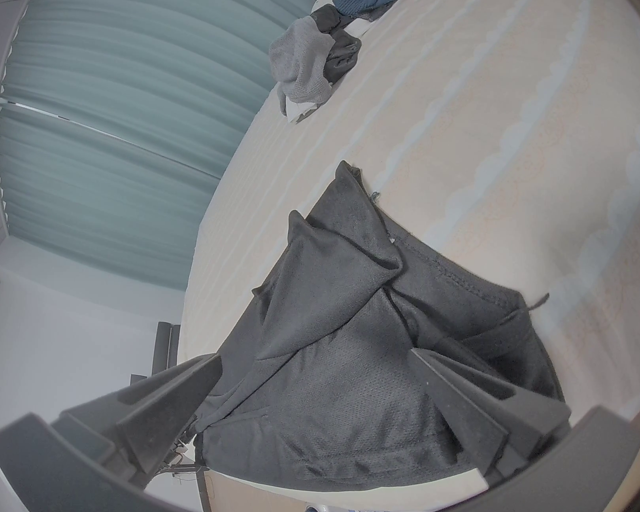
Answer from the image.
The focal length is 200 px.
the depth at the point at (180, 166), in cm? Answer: roughly 129.8 centimetres
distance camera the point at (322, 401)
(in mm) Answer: roughly 132 millimetres
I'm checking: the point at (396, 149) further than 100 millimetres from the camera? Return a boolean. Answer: true
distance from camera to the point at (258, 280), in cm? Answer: roughly 29.8 centimetres
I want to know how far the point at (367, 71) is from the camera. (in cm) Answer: roughly 23.3 centimetres
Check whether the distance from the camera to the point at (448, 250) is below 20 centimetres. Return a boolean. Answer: true
